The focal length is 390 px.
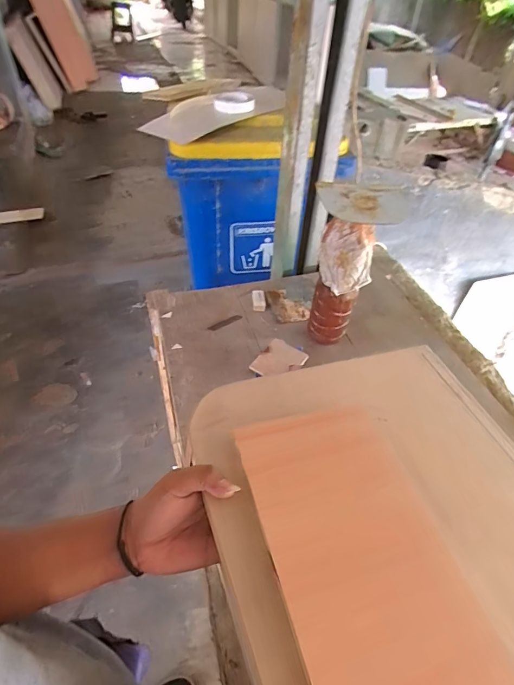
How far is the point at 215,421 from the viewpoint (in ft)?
1.32

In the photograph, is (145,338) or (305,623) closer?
(305,623)

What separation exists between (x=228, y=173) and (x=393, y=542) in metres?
1.12

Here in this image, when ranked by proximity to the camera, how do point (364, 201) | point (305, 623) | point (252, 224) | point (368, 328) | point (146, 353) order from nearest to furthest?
point (305, 623) < point (364, 201) < point (368, 328) < point (252, 224) < point (146, 353)

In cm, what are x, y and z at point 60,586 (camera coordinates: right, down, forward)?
(-16.3, 20.4, 32.9)

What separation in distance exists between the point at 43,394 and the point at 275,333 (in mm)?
1352

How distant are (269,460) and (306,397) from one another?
0.10 metres

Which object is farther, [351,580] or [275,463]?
[275,463]

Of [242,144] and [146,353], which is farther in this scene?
[146,353]

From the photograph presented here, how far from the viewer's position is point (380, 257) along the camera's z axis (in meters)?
1.47

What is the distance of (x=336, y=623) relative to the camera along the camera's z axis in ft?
0.92

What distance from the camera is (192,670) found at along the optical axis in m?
1.08

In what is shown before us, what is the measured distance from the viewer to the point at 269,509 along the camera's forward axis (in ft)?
1.10

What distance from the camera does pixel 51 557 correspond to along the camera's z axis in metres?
0.33

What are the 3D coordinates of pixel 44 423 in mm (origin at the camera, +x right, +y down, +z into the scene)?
(-887, 338, 1645)

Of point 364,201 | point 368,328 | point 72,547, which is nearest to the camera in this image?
point 72,547

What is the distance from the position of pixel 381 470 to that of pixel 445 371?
0.22 m

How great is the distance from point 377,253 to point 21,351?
1.76 metres

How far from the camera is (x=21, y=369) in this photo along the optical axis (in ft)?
6.50

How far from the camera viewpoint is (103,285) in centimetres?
239.0

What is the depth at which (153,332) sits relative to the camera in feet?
3.20

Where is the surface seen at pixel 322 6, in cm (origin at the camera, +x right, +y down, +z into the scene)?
(11.6, -59.0, 69.2)

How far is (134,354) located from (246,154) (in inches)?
42.91
